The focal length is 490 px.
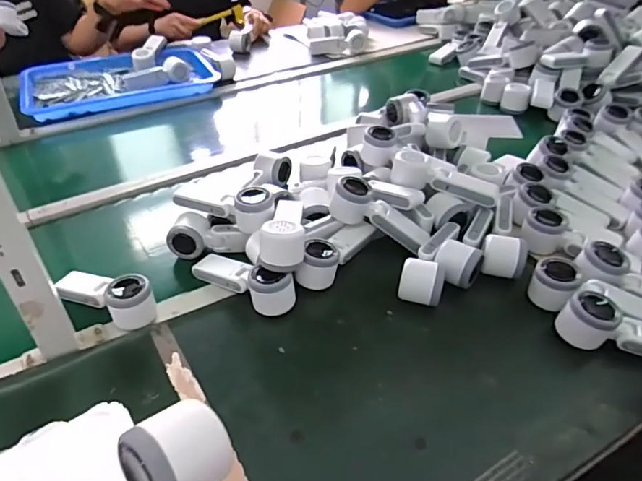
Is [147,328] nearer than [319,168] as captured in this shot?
Yes

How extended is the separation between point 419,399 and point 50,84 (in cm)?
119.8

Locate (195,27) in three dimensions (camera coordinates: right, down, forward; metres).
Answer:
(-0.408, -0.686, 1.603)

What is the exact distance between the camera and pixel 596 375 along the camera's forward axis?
0.606 m

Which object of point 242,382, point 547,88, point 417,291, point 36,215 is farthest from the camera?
point 547,88

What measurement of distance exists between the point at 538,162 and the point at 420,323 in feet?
1.345

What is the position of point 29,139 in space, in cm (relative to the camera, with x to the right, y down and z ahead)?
(-64.4, -22.3, 105.8)

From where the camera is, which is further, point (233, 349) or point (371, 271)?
point (371, 271)

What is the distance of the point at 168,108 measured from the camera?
1250 mm

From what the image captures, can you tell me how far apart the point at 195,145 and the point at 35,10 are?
741 millimetres

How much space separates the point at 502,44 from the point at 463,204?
0.758 metres

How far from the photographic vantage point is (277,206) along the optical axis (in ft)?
2.410

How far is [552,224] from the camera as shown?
75.5 cm

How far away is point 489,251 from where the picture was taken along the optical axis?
2.342 ft

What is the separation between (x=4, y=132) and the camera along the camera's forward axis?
3.393 feet

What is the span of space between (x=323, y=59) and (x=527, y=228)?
0.951 m

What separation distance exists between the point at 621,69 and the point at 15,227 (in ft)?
3.953

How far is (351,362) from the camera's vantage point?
0.594m

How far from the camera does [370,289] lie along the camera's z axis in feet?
2.328

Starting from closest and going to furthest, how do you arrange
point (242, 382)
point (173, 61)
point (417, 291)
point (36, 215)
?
point (242, 382) → point (417, 291) → point (36, 215) → point (173, 61)

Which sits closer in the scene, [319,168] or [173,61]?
[319,168]

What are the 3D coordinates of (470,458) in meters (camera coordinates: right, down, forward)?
(0.150, 0.222, 0.501)

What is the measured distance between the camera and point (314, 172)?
2.868 feet
